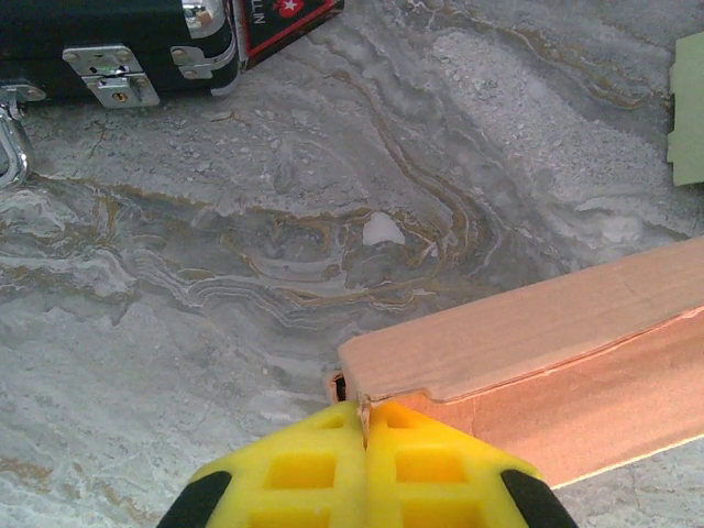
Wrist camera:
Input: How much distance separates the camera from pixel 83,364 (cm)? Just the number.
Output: 19.5
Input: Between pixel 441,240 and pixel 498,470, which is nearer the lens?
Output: pixel 498,470
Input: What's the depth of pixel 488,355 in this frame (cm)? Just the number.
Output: 8.8
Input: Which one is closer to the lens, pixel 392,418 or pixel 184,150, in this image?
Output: pixel 392,418
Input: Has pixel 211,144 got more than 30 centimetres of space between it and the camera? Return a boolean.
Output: false
